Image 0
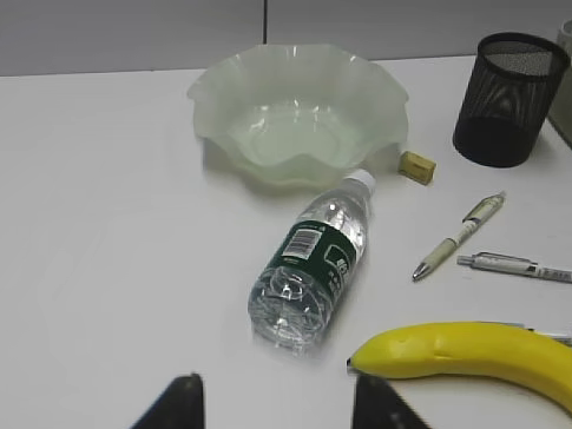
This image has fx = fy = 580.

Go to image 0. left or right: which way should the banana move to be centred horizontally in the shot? left
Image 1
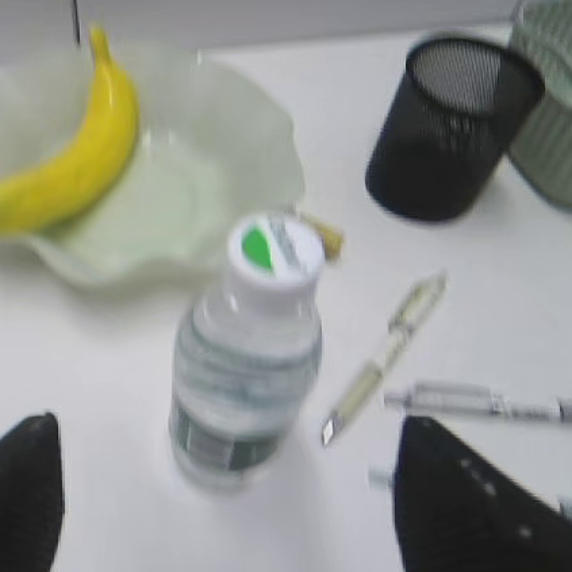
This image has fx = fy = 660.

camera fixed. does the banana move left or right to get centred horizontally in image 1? right
